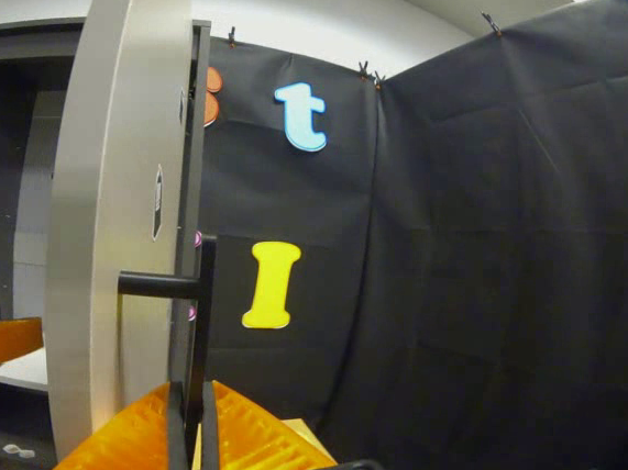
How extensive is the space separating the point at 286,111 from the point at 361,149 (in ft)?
0.971

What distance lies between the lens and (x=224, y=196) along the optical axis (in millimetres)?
956

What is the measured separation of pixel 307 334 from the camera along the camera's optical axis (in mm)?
1093

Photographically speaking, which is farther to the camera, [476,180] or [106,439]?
[476,180]

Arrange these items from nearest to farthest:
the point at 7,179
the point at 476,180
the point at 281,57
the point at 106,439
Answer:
the point at 106,439, the point at 7,179, the point at 476,180, the point at 281,57

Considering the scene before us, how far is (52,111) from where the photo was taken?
1.804 ft

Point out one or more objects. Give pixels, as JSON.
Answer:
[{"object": "cabinet door", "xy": [123, 182]}]

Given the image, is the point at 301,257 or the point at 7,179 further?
the point at 301,257

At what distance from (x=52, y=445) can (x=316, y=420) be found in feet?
3.034

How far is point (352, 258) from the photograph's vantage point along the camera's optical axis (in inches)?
45.53

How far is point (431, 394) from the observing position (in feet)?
2.868

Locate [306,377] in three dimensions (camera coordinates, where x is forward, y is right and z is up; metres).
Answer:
(1.099, 0.006, -0.533)

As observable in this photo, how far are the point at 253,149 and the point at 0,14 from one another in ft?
4.104

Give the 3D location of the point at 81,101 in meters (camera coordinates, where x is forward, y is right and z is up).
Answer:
(0.093, -0.075, 0.053)

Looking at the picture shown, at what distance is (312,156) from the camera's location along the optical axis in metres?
1.085

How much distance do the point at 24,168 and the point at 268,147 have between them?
68.0 centimetres

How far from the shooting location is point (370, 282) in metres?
1.157

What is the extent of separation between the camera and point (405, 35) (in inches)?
66.48
